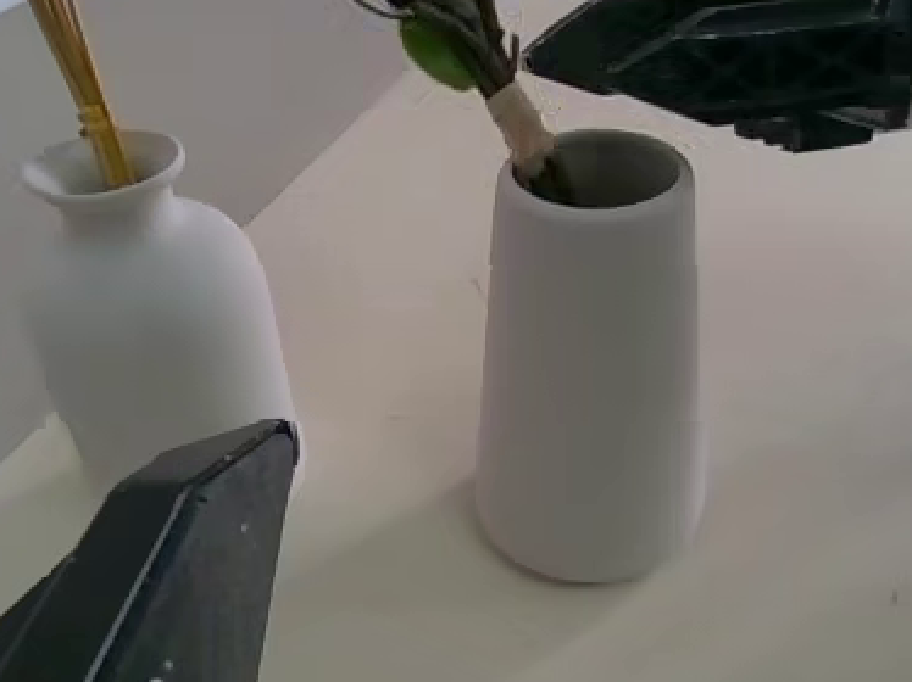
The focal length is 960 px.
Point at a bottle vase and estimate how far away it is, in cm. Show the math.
Pixel: (152, 322)
Opposite edges: (28, 332), (257, 256)
Size in the image = √((257 - 28)² + (332 - 256)²) = 241 px
Actual size ≈ 7.3 cm
Depth = focal length · actual size / size in the image = 960 · 7.3 / 241 = 29.1 cm
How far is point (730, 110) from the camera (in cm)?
27.9
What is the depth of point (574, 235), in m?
0.251
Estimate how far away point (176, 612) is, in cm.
6.9
